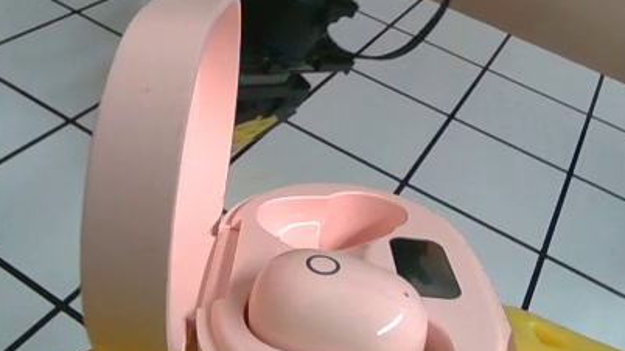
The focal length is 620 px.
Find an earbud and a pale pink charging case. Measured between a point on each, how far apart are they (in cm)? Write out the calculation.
Earbud: at (331, 306), depth: about 6.8 cm
Pale pink charging case: at (156, 306), depth: about 6.1 cm
Offset across the image: about 1.8 cm
Depth offset = 6.8 - 6.1 = 0.7 cm
Distance = sqrt(offset across the image^2 + depth offset^2) = sqrt(1.8^2 + 0.7^2) = 1.9 cm
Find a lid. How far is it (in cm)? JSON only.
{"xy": [159, 162], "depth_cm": 5.3}
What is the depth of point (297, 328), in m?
0.067
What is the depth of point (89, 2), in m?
0.515
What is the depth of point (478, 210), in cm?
41.3
